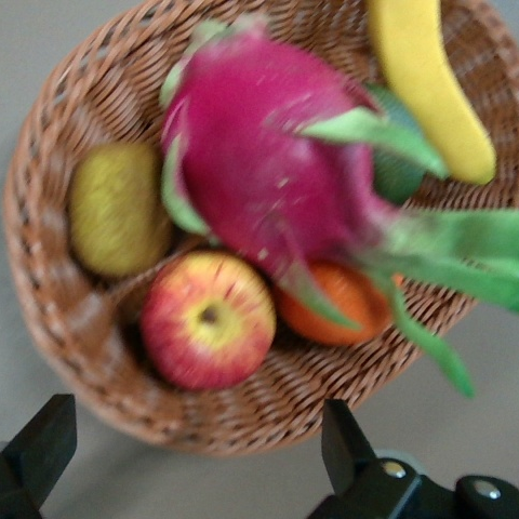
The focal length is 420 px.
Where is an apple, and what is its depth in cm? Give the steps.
Position in the image: (207, 323)
Opposite edges: (204, 251), (210, 388)
Size in the image = √((210 − 204)² + (388 − 251)²) = 137 px
Real size ≈ 6.7 cm
Distance = focal length × real size / size in the image = 420 × 6.7 / 137 = 20.5 cm
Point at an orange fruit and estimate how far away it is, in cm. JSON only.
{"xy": [350, 291], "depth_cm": 22.1}
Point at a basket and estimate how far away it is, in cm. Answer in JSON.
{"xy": [98, 97], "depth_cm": 20.7}
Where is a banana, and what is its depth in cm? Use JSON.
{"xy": [407, 38], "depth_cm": 23.8}
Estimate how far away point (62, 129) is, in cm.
19.2
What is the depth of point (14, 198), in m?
0.182
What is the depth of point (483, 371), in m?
0.359
